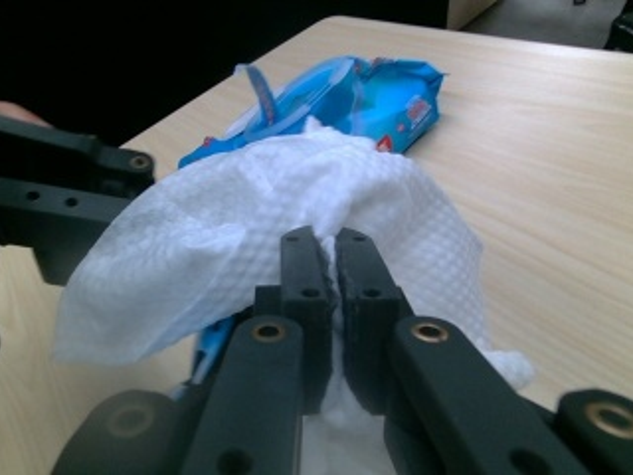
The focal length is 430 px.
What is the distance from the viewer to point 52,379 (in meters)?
0.281

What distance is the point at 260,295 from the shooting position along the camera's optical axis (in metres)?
0.083

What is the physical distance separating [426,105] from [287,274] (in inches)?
12.16

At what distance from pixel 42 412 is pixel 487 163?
35.7 centimetres

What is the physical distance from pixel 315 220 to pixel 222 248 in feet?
0.081

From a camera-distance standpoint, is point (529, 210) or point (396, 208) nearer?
point (396, 208)

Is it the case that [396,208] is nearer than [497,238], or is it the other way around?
[396,208]

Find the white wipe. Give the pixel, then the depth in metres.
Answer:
[244,238], 0.102 metres

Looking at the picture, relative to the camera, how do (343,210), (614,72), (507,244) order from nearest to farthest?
(343,210) < (507,244) < (614,72)

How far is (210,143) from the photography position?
33.7 cm

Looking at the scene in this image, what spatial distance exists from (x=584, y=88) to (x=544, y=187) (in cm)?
12.6

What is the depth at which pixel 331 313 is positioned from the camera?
0.084m

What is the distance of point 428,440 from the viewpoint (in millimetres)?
66

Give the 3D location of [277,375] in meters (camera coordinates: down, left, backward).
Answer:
(0.019, 0.006, -0.060)

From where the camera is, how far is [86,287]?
96mm

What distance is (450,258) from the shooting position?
0.132 m

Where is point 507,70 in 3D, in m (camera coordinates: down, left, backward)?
(-0.156, -0.177, -0.412)

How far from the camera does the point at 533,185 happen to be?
0.308 metres
